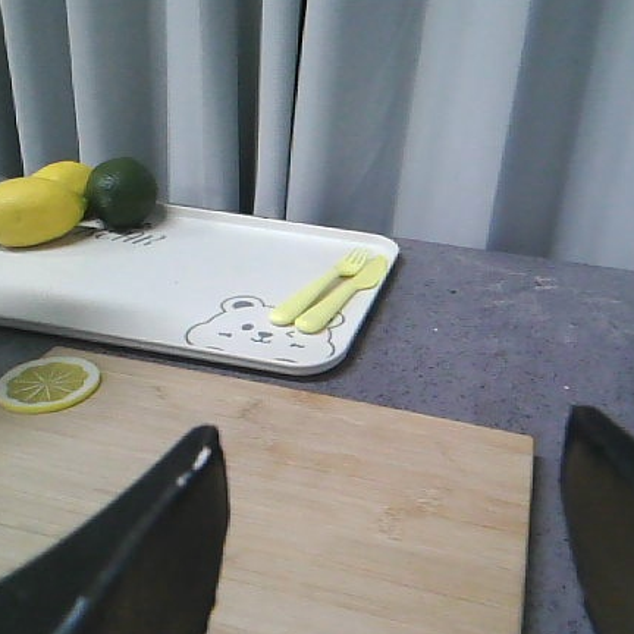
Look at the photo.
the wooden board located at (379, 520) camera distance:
36.7 cm
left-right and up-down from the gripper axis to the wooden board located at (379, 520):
left 0.8 cm and down 17.5 cm
